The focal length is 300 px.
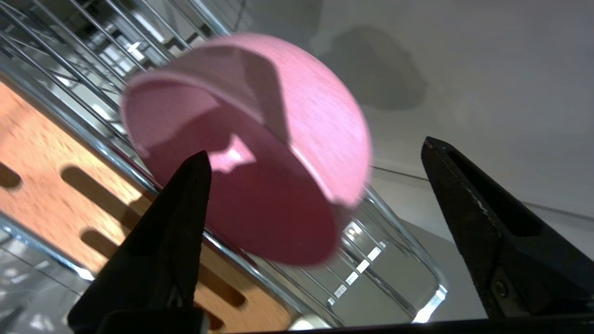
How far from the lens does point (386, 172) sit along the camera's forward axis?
0.477 m

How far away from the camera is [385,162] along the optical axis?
0.448 metres

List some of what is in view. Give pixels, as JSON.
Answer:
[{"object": "matte pink round bowl", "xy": [260, 149]}]

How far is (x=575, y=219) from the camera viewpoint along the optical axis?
250 millimetres
